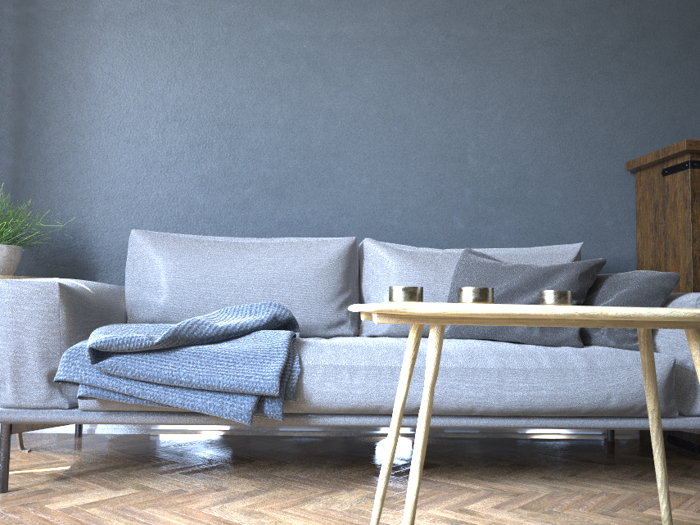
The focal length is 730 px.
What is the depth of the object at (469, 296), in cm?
147.4
